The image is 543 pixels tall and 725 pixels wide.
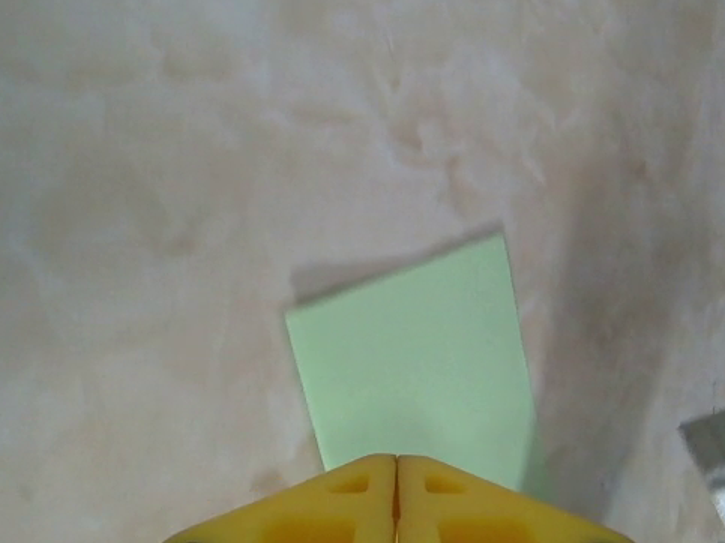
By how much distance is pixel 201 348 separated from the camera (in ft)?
0.51

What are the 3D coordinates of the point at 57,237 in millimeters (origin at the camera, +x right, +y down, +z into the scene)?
(-68, -8, 135)

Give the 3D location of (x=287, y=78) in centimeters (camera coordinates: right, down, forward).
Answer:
(-2.1, -5.5, 17.1)

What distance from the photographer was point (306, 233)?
6.82 inches

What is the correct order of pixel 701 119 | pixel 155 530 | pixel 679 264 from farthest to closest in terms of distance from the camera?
pixel 701 119
pixel 679 264
pixel 155 530

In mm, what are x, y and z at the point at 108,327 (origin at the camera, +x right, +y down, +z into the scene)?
(-59, 13, 141)

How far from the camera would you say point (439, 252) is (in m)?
0.20

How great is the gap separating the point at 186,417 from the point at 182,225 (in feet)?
0.16

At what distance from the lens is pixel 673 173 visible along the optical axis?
1.016ft

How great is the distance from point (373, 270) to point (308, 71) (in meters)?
0.06

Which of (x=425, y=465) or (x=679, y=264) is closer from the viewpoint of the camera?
(x=425, y=465)

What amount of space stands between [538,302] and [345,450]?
0.342 ft

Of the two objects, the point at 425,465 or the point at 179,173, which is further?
the point at 179,173

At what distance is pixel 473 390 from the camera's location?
21.3 cm

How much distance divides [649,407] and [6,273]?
0.28m

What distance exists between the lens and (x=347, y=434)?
180mm

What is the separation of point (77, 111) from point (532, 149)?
16.7cm

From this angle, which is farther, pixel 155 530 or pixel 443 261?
pixel 443 261

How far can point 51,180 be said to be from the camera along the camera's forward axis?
0.441 ft

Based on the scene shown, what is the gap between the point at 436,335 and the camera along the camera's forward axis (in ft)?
0.67

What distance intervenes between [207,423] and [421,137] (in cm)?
11.4

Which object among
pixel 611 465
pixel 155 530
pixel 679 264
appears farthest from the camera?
pixel 679 264

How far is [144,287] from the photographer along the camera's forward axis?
5.75 inches
